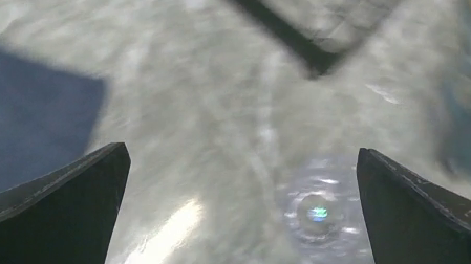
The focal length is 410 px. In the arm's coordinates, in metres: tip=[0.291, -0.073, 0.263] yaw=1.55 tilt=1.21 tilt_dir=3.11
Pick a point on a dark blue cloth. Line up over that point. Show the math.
Dark blue cloth: pixel (8, 119)
Where the gripper would land: (243, 212)
Gap right in the picture ≈ -0.228 m
Gap up in the picture ≈ 0.081 m
Picture right, in the arm's axes = (cos(yaw), sin(yaw)) = (cos(1.55), sin(1.55)) = (0.021, 1.000)
Picture up, in the arm's axes = (-sin(yaw), cos(yaw)) = (-1.000, 0.021)
Move = gap right × picture right + gap up × picture up = -0.228 × (0.021, 1.000) + 0.081 × (-1.000, 0.021) = (-0.086, -0.226) m
Goal = tip + move = (0.291, -0.073) + (-0.086, -0.226) = (0.205, -0.299) m
Length of the move = √((-0.086)² + (-0.226)²) = 0.242 m
Lined up before the move (within 0.02 m)? 0.242 ≥ 0.02, so no
